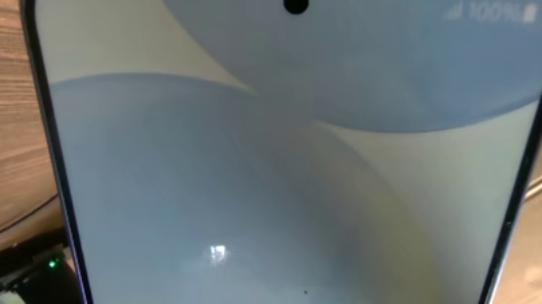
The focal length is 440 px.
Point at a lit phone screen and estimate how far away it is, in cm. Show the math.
Position in the image: (302, 197)
Endpoints: (61, 196), (522, 196)
Apparent size = 522 - 61 = 461 px
True size ≈ 7.8 cm
Depth = focal length × true size / apparent size = 440 × 7.8 / 461 = 7.4 cm
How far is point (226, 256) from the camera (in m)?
0.078
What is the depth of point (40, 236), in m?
0.497
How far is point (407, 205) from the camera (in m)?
0.073
